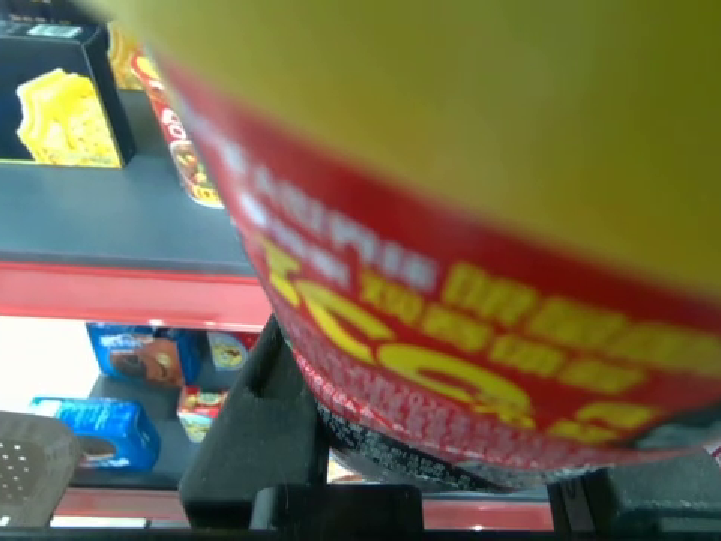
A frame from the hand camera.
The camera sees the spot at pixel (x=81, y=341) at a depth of 718 mm.
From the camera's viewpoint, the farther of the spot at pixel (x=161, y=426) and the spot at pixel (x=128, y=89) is the spot at pixel (x=161, y=426).
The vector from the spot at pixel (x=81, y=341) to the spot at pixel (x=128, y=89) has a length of 395 mm.
